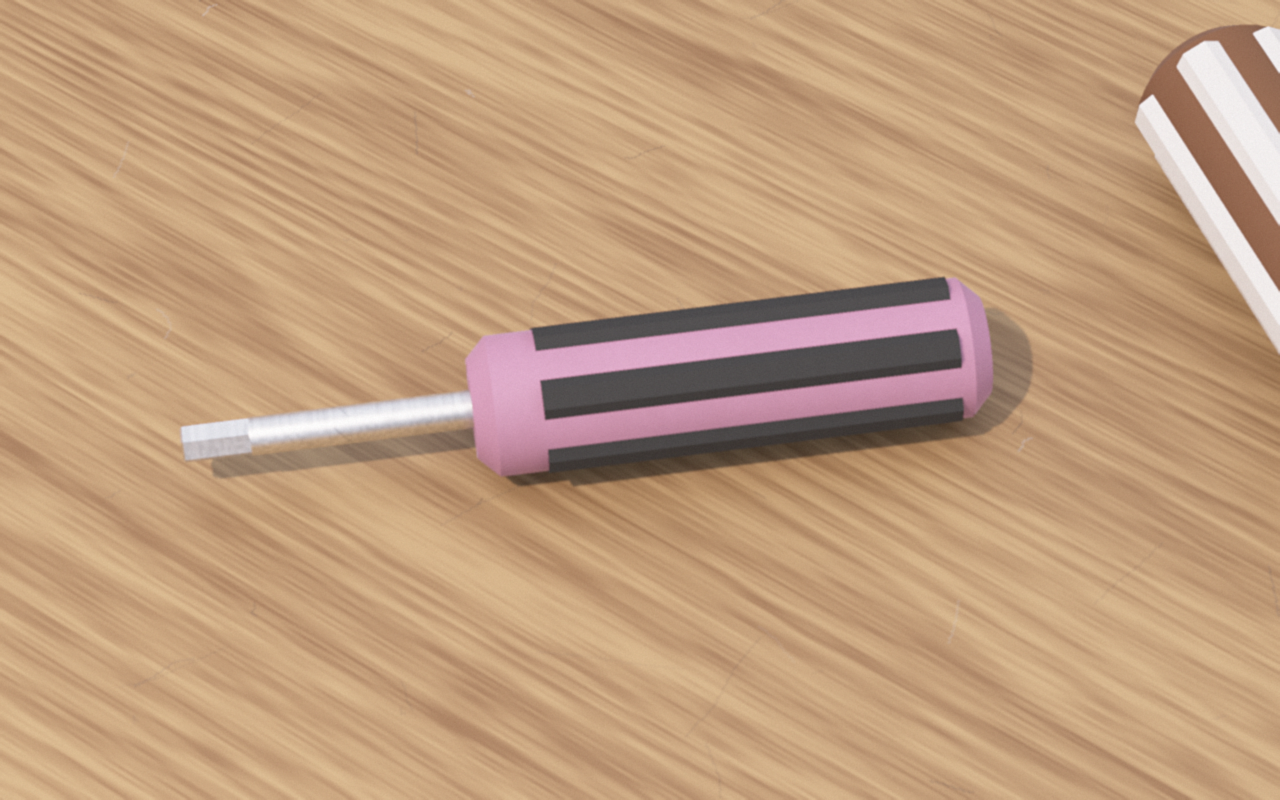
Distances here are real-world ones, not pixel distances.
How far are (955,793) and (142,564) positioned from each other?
12.4 cm

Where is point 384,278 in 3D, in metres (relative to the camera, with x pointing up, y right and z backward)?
(0.019, -0.039, -0.645)

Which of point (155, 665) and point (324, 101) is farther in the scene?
point (324, 101)

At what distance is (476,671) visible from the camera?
600 millimetres

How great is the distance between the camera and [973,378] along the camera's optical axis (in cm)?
61.0

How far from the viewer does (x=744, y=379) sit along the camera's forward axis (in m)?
0.606

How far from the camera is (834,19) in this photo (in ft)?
2.213

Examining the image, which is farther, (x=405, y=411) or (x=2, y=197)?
(x=2, y=197)

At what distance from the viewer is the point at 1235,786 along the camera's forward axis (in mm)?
585

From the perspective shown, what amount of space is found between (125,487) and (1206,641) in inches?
6.29

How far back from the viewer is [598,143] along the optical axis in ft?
2.165

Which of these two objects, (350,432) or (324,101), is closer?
(350,432)

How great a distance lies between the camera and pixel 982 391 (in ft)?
2.012

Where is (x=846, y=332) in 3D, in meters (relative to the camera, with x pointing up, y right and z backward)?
(0.010, 0.030, -0.609)

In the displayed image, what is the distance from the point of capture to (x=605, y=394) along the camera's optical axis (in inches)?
23.80

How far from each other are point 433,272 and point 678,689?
0.086 m
